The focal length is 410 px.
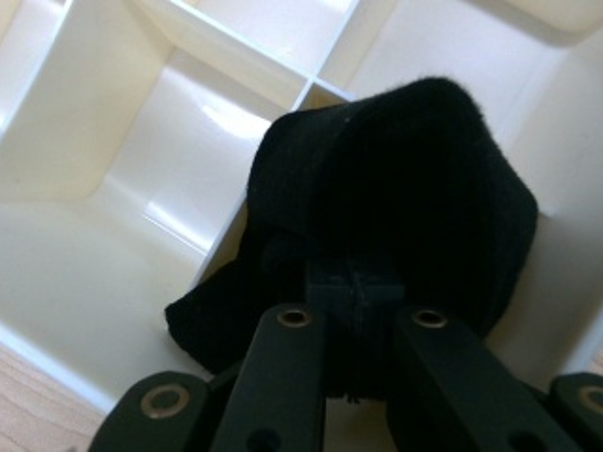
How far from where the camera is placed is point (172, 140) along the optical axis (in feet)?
0.455

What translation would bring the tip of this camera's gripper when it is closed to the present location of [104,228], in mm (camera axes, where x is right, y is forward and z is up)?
(-71, 16, 8)

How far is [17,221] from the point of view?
0.331 ft

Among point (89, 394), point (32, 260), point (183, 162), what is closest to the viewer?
point (89, 394)

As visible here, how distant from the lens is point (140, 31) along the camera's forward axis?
11.7 cm

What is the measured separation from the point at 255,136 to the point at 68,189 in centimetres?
6.1

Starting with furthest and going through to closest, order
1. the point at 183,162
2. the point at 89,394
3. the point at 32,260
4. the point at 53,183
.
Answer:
the point at 183,162 > the point at 53,183 > the point at 32,260 > the point at 89,394

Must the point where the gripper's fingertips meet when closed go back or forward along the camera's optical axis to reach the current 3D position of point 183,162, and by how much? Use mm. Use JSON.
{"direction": "forward", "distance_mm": 26}

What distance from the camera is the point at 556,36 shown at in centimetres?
12.7

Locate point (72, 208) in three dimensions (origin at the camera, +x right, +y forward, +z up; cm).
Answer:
(-7.2, 12.8, 0.6)

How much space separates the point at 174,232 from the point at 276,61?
0.073 metres

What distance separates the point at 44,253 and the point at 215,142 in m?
0.064

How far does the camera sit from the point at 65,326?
7.3 cm

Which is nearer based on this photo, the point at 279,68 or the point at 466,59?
the point at 279,68

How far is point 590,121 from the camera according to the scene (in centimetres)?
9.2

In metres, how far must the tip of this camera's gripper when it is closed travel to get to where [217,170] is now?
0.052

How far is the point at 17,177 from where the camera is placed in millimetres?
104

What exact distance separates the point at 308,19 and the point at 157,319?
105 mm

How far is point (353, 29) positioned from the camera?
0.104 metres

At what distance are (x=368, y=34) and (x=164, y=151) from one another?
7.6cm

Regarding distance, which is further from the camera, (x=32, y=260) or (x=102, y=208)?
(x=102, y=208)

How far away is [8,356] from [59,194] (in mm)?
70

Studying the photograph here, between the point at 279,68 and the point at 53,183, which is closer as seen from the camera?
the point at 279,68

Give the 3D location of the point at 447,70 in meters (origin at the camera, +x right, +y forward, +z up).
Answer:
(0.047, 0.131, 0.050)

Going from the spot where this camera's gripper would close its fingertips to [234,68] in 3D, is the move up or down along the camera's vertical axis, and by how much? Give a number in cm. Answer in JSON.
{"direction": "up", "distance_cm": 5.5}

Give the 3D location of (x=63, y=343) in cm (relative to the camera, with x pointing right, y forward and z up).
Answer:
(-4.0, 6.9, -2.0)

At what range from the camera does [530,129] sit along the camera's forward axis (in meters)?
0.124
